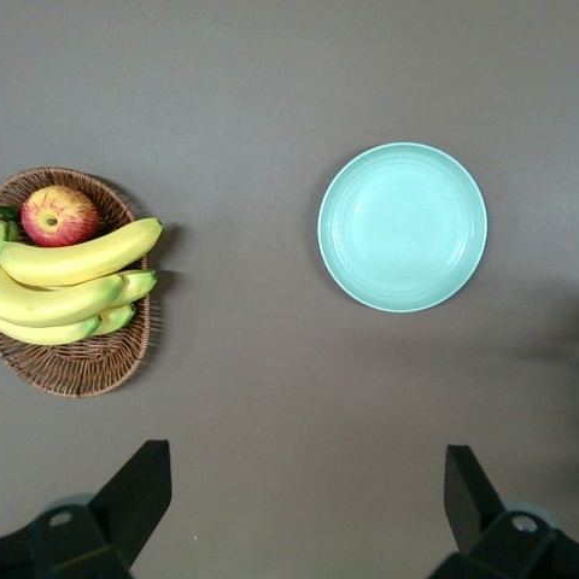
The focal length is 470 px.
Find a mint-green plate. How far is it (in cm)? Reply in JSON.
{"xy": [402, 227], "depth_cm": 57.1}
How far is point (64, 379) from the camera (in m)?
0.593
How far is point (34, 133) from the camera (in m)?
0.558
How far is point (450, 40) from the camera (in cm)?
53.7
